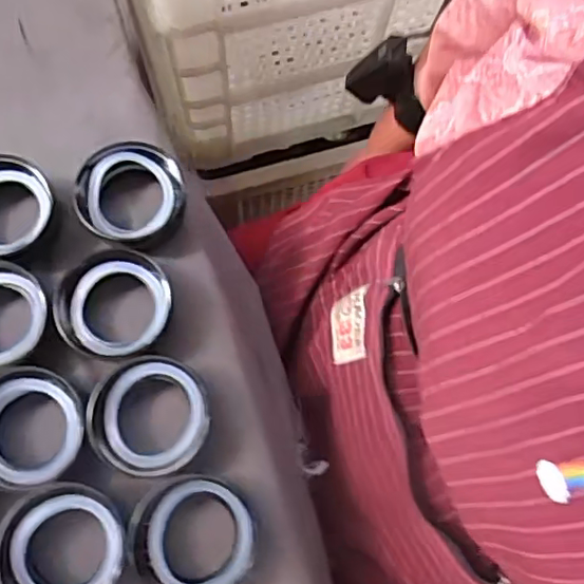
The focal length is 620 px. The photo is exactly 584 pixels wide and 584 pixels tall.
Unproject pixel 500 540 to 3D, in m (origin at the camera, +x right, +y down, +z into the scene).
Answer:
(0.114, 0.136, 0.341)

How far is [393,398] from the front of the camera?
0.392 meters

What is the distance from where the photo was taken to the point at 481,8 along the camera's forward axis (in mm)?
326

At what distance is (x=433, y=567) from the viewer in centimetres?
39.8

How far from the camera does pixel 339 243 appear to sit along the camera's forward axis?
1.574ft

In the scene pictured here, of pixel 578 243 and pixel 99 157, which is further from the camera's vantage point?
pixel 99 157

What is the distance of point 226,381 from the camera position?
39.2 centimetres

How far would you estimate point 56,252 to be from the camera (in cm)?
41.1

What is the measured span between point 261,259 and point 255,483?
21.9 cm

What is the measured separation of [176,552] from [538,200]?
0.903 feet

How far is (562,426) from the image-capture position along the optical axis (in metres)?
0.250

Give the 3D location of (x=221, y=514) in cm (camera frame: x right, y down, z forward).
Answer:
(-4.2, 13.1, 37.0)

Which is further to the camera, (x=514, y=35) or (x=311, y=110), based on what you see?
(x=311, y=110)

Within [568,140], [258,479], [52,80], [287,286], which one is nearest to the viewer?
[568,140]

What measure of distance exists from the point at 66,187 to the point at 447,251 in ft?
0.875

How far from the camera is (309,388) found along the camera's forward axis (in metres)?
0.500

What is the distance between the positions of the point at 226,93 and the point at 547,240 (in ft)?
1.456

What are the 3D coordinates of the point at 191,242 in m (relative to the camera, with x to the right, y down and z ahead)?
(-0.068, -0.034, 0.422)

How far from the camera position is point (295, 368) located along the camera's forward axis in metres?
0.516

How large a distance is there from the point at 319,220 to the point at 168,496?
247 mm

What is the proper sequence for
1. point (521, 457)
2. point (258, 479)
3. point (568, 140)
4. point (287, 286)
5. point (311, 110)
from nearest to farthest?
point (568, 140) < point (521, 457) < point (258, 479) < point (287, 286) < point (311, 110)

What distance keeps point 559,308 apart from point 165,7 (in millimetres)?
392

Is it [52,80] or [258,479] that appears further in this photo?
[52,80]
